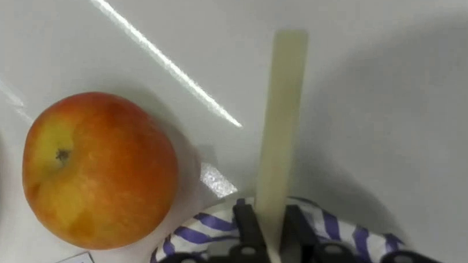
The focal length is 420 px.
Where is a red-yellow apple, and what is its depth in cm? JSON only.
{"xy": [100, 171], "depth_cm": 17.7}
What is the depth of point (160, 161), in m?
0.20
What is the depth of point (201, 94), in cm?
22.7
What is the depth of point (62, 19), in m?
0.24
